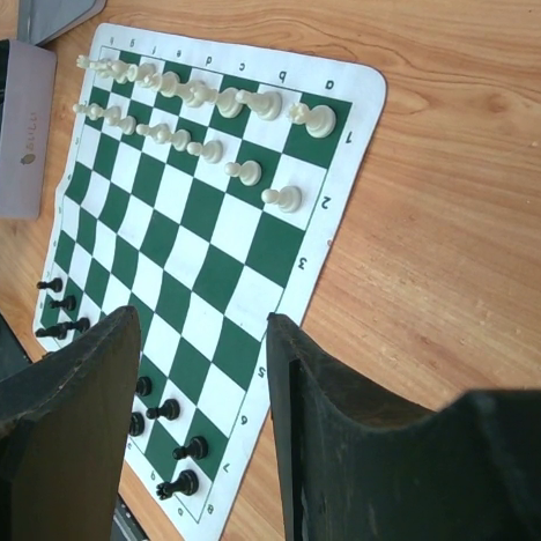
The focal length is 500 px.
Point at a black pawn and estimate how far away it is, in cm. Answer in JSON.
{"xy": [183, 486], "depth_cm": 34.8}
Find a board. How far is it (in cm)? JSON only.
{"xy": [172, 245], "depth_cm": 37.7}
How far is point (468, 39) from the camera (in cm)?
22.4
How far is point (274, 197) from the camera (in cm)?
28.1
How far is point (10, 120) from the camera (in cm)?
51.4
